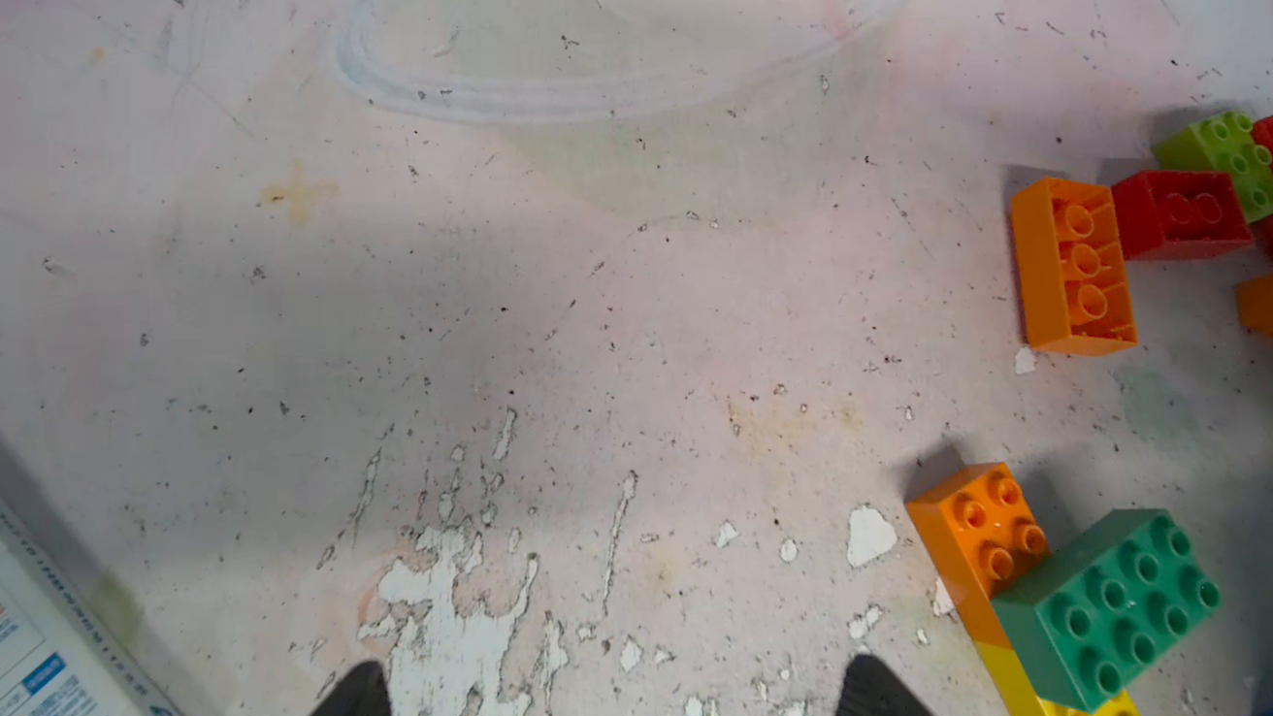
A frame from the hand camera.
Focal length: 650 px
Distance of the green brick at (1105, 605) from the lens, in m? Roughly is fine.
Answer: About 0.20 m.
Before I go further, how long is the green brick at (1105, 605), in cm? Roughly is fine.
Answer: About 7 cm, I think.
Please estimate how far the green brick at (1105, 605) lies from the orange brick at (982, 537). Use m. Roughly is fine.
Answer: Approximately 0.04 m.
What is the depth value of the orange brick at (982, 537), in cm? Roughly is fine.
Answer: Maybe 22 cm.
